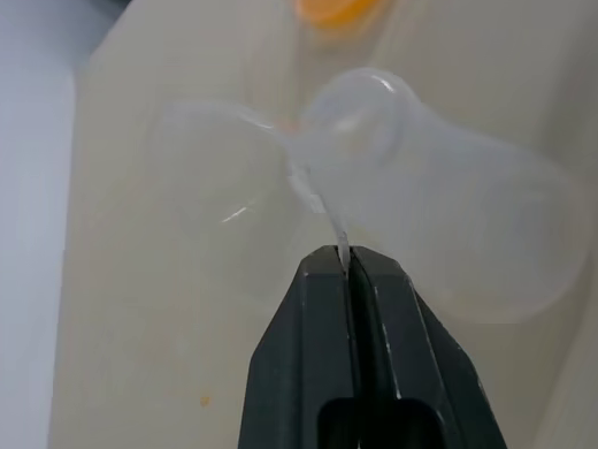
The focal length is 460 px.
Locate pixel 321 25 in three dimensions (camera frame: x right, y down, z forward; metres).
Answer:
(0.014, -0.126, 0.288)

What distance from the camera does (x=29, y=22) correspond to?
79.4 centimetres

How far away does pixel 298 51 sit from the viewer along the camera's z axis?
0.303 metres

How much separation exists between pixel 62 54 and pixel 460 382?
3.034 ft

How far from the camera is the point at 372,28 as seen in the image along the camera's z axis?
263mm

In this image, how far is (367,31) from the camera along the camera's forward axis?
0.869 ft

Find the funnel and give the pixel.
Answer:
[217,179]

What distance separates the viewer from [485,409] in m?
0.059

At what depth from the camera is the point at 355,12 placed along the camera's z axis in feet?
0.883

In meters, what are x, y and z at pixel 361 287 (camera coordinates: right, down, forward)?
(0.010, 0.011, 0.076)

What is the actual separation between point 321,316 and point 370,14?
24.3cm

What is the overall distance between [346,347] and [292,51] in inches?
10.97

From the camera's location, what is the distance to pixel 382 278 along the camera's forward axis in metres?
0.074

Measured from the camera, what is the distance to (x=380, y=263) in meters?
0.080
